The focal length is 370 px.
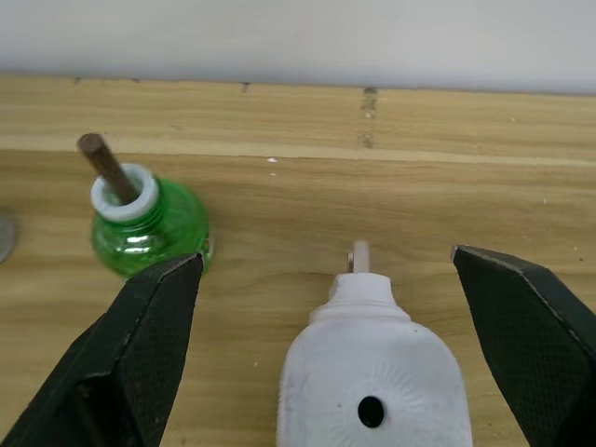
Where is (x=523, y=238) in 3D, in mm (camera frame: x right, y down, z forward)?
(109, 7, 176)

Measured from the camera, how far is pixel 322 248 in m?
0.169

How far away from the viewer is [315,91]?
0.716 feet

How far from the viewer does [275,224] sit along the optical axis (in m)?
0.174

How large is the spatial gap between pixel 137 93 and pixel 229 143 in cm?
7.1

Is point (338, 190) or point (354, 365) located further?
point (338, 190)

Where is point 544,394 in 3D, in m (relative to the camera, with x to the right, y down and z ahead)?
(0.045, 0.032, 0.067)

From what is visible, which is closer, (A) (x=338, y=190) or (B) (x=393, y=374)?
(B) (x=393, y=374)

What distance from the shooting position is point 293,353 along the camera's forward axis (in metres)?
0.110

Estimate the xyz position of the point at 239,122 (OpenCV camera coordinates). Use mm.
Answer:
(-34, -57, 204)

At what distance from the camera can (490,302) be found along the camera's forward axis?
3.35 inches

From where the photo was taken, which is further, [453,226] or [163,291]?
[453,226]

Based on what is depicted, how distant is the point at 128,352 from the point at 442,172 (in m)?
0.175

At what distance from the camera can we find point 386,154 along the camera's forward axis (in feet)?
0.646

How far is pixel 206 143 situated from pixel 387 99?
0.110m

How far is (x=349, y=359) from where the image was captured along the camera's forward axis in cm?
10.7

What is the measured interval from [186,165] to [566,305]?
0.558 ft

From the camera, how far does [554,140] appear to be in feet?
0.677

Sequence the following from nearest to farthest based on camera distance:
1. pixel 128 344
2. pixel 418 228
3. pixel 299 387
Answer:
pixel 128 344 < pixel 299 387 < pixel 418 228

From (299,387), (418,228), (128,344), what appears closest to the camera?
(128,344)

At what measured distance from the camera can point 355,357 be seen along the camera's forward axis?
107 millimetres

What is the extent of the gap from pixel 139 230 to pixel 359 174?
0.112m

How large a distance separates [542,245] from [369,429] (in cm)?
13.3
